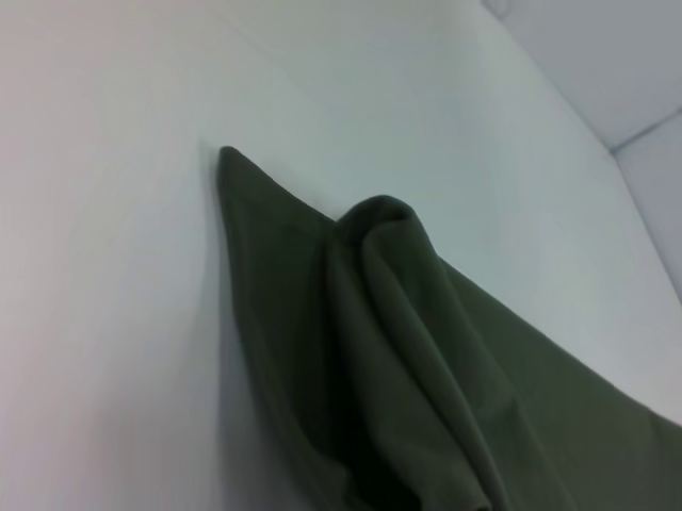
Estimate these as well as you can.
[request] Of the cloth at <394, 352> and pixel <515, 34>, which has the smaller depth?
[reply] the cloth at <394, 352>
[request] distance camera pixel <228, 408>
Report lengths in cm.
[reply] roughly 23 centimetres
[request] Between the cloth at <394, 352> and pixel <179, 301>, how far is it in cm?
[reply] roughly 12 centimetres
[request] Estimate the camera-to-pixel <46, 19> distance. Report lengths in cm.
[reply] roughly 26 centimetres
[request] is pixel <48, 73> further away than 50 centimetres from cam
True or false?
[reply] false
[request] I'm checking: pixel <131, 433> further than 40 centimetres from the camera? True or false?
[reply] false
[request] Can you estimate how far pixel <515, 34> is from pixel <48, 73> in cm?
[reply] roughly 90 centimetres
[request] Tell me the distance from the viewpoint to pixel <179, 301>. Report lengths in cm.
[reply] roughly 24 centimetres
